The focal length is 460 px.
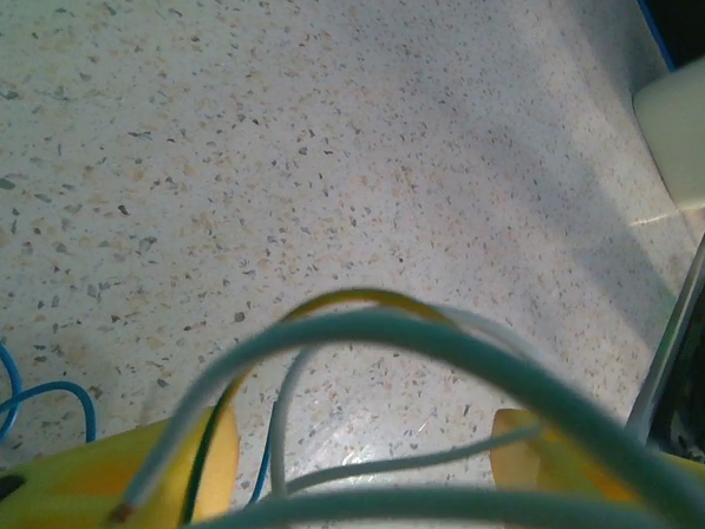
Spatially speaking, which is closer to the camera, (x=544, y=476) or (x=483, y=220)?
(x=544, y=476)

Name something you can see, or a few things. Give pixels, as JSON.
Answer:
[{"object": "blue cable", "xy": [14, 396]}, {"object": "yellowish cable", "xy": [357, 299]}]

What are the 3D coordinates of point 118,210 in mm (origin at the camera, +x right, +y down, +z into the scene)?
(-70, -16, 137)

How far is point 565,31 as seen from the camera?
1.144 feet

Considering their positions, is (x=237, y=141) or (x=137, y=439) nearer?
(x=137, y=439)

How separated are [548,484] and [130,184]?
135mm

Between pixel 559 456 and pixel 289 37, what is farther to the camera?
pixel 289 37

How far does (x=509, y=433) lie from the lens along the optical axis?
8.5 centimetres

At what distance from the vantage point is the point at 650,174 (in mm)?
384

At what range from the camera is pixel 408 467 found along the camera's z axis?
0.18 m

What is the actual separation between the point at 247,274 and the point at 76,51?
86 mm

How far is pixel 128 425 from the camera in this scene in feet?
0.41

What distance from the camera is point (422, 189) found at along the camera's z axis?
0.22 metres

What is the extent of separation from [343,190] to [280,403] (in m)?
0.09

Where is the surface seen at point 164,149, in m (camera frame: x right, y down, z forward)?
(-0.061, -0.038, 0.149)

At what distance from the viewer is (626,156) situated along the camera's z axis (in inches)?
14.29

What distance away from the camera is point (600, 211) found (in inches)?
12.46

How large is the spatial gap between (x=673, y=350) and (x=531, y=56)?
0.24 meters
